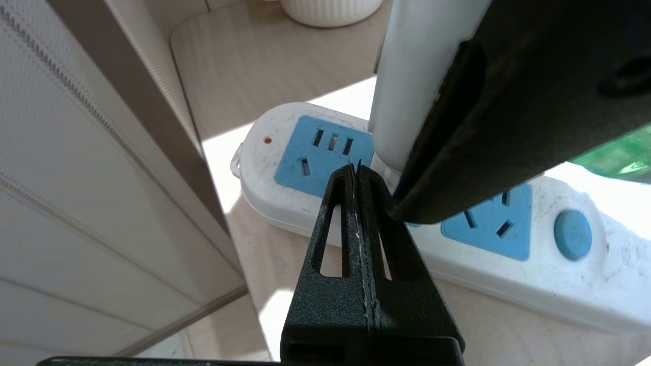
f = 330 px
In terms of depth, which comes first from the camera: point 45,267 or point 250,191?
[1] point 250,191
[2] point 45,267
[1]
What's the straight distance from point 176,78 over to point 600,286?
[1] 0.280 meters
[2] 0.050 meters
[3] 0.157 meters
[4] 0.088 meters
[1]
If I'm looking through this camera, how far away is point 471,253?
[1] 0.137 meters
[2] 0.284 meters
[1]
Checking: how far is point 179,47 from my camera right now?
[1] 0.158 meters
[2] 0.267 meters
[2]
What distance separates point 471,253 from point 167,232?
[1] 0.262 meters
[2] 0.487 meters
[2]
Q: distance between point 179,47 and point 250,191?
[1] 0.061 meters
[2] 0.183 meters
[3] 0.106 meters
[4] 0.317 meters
[2]
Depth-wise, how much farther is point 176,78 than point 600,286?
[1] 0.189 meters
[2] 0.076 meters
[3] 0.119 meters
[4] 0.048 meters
[3]
